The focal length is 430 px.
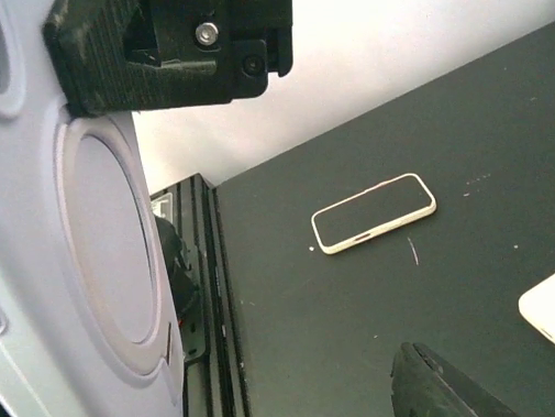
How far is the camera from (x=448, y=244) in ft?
1.616

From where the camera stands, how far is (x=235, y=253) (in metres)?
0.628

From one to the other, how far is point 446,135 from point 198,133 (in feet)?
1.392

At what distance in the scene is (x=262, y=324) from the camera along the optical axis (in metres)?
0.517

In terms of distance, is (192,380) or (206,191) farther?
(206,191)

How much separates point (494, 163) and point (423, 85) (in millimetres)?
245

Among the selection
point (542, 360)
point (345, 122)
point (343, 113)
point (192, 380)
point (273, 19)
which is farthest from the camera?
point (343, 113)

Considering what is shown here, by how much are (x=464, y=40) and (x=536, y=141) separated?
1.040 feet

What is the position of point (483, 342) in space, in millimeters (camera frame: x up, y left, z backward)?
(-124, -189, -400)

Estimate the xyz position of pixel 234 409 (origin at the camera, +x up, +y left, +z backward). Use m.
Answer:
(-0.214, 0.046, -0.451)

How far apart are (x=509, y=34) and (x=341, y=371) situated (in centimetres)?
69.4

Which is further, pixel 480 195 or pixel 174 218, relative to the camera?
pixel 174 218

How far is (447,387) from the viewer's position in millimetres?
70

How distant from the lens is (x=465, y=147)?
59.3cm

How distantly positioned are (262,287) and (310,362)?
133 millimetres

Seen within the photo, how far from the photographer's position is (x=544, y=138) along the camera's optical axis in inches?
21.67

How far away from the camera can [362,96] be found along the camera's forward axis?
80.8cm

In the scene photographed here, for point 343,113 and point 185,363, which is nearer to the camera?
point 185,363

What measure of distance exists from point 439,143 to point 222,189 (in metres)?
0.363

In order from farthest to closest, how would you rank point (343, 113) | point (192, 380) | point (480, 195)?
point (343, 113) → point (480, 195) → point (192, 380)

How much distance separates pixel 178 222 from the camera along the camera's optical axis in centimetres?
73.9

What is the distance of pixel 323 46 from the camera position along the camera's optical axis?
0.742 metres

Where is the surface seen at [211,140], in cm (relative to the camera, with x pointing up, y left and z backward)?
(12.7, 12.4, -80.6)
